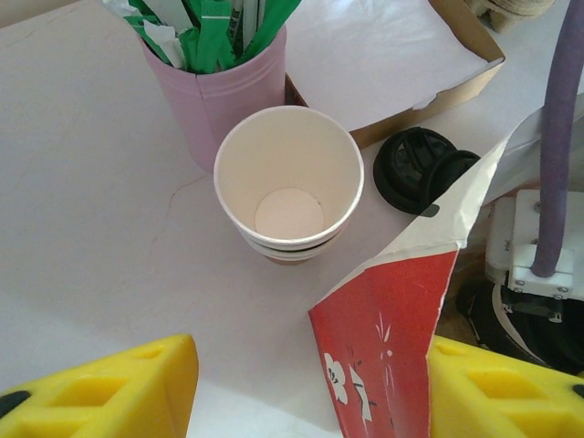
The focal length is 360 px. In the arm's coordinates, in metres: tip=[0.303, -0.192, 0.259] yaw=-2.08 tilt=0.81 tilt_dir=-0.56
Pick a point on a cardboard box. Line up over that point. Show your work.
Cardboard box: pixel (454, 13)
Where the gripper would land: (285, 352)
Offset right in the image ≈ 0.188 m
Offset up in the image ≈ 0.354 m
Image right, in the arm's axes = (cos(yaw), sin(yaw)) = (cos(-2.08), sin(-2.08)) = (-0.487, -0.873)
Image up, in the arm's axes = (-sin(yaw), cos(yaw)) = (0.873, -0.487)
Move = offset right × image right + offset up × image up = 0.188 × (-0.487, -0.873) + 0.354 × (0.873, -0.487) = (0.217, -0.337) m
Goal = tip + move = (0.303, -0.192) + (0.217, -0.337) = (0.520, -0.529) m
Length of the move = √(0.217² + (-0.337)²) = 0.401 m
Lined up to begin with (within 0.02 m)? 0.401 ≥ 0.02, so no
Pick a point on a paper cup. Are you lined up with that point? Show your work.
Paper cup: pixel (288, 177)
Where the gripper would land: (285, 352)
Offset right in the image ≈ 0.002 m
Offset up in the image ≈ 0.136 m
Image right, in the arm's axes = (cos(yaw), sin(yaw)) = (cos(-2.08), sin(-2.08)) = (-0.487, -0.873)
Image up, in the arm's axes = (-sin(yaw), cos(yaw)) = (0.873, -0.487)
Move = offset right × image right + offset up × image up = 0.002 × (-0.487, -0.873) + 0.136 × (0.873, -0.487) = (0.118, -0.068) m
Goal = tip + move = (0.303, -0.192) + (0.118, -0.068) = (0.421, -0.260) m
Length of the move = √(0.118² + (-0.068)²) = 0.136 m
Lined up (within 0.02 m)? 0.136 ≥ 0.02, so no
